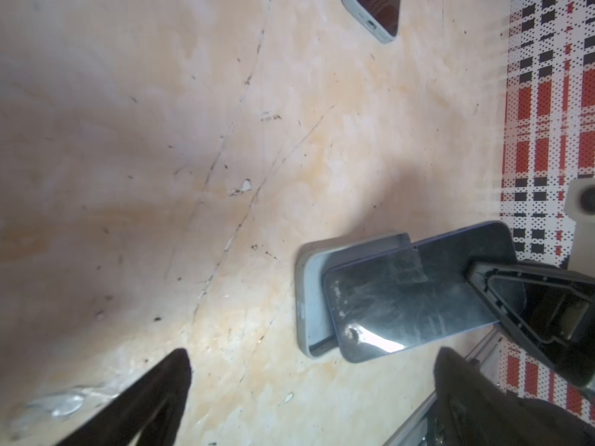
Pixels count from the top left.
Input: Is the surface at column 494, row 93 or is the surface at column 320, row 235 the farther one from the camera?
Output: The surface at column 494, row 93.
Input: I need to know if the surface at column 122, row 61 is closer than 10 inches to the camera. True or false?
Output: True.
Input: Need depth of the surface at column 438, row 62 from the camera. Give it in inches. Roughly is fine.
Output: 12 inches.
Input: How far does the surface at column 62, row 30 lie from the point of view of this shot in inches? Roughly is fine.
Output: 4 inches.
